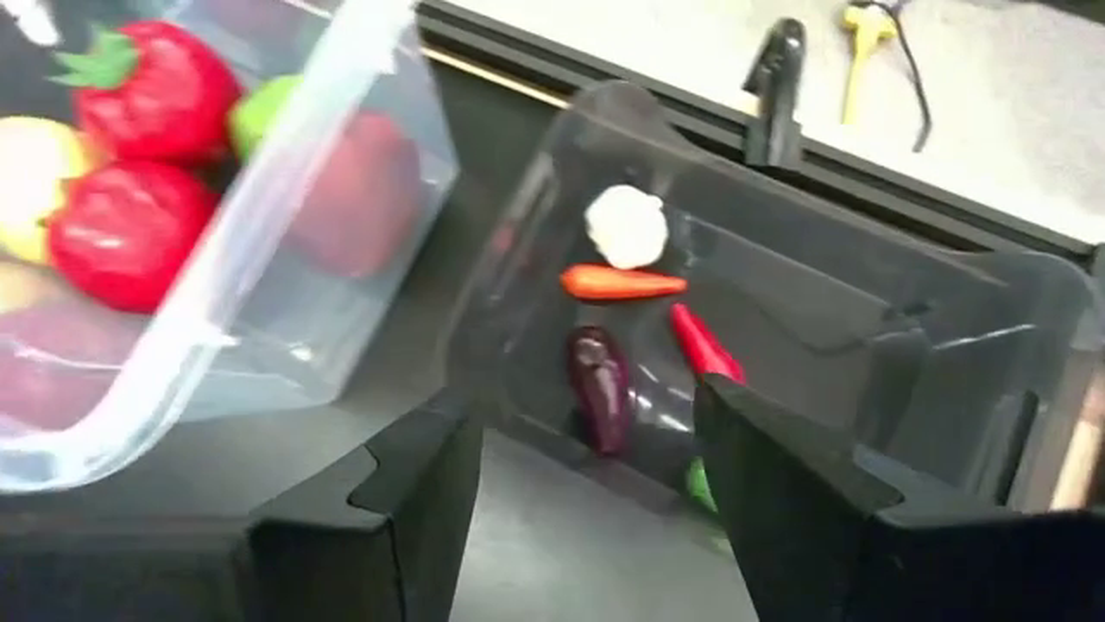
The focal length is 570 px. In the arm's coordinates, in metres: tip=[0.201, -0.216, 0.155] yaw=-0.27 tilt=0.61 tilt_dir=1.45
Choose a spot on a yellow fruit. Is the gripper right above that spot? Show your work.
Yellow fruit: at (47, 156)
Where the gripper would land: (607, 427)
Offset right in the image ~ -0.253 m
Offset up in the image ~ 0.119 m
Image right, in the arm's axes = (cos(yaw), sin(yaw)) = (cos(-0.27), sin(-0.27)) = (0.964, -0.267)
Image up, in the arm's axes = (-sin(yaw), cos(yaw)) = (0.267, 0.964)
Move = offset right * image right + offset up * image up = -0.253 * (0.964, -0.267) + 0.119 * (0.267, 0.964) = (-0.212, 0.182) m
Target = tip + move = (0.201, -0.216) + (-0.212, 0.182) = (-0.011, -0.034) m
Length of the move = sqrt((-0.212)**2 + 0.182**2) = 0.279 m
Lined up (within 0.02 m)? 0.279 >= 0.02, so no
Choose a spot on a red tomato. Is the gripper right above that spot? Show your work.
Red tomato: at (125, 232)
Where the gripper would land: (607, 427)
Offset right in the image ~ -0.200 m
Offset up in the image ~ 0.077 m
Image right, in the arm's axes = (cos(yaw), sin(yaw)) = (cos(-0.27), sin(-0.27)) = (0.964, -0.267)
Image up, in the arm's axes = (-sin(yaw), cos(yaw)) = (0.267, 0.964)
Move = offset right * image right + offset up * image up = -0.200 * (0.964, -0.267) + 0.077 * (0.267, 0.964) = (-0.172, 0.128) m
Target = tip + move = (0.201, -0.216) + (-0.172, 0.128) = (0.029, -0.088) m
Length of the move = sqrt((-0.172)**2 + 0.128**2) = 0.214 m
Lined up (within 0.02 m)? 0.214 >= 0.02, so no
